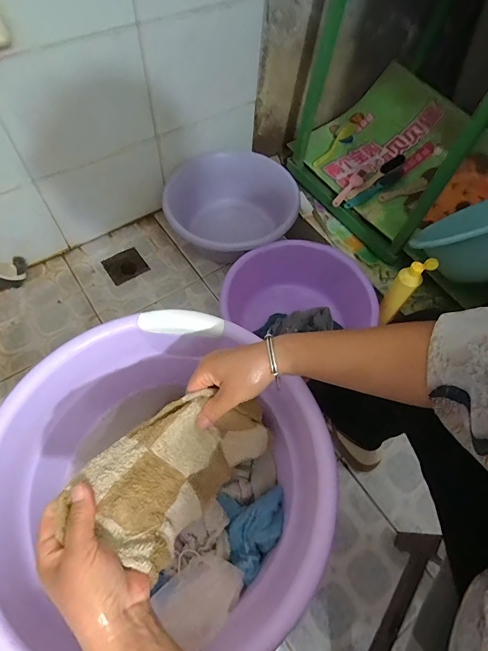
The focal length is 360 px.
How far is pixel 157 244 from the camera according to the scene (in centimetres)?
109.0

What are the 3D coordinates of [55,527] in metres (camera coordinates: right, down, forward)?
(-0.153, 0.164, 0.292)

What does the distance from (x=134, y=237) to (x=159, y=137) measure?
11.26 inches

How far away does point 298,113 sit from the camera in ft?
3.915

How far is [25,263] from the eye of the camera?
99.7 centimetres

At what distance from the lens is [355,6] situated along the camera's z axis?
44.05 inches

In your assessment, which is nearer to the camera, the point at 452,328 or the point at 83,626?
the point at 83,626

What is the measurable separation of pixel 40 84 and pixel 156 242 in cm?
45.2

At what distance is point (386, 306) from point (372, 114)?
2.582 feet

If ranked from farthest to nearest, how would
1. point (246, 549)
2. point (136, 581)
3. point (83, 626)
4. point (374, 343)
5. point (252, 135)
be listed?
point (252, 135) > point (246, 549) > point (374, 343) > point (136, 581) > point (83, 626)

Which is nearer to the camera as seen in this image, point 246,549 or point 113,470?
point 113,470

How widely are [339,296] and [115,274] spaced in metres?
0.623

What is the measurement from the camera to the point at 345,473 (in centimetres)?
80.3

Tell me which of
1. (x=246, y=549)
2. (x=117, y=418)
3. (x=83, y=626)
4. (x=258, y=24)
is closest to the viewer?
(x=83, y=626)

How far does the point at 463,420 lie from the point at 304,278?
667mm

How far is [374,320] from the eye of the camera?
3.017ft

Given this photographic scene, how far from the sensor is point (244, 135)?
1136 mm

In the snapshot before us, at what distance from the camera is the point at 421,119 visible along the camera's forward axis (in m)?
1.152

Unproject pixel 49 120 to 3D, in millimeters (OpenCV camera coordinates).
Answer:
(-433, -455, 808)

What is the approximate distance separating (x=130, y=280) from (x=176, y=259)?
15.1 cm

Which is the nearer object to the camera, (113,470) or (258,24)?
(113,470)

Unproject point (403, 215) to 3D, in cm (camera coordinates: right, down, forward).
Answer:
(45.8, -31.6, 104.9)

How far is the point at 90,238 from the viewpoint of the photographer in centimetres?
107.6
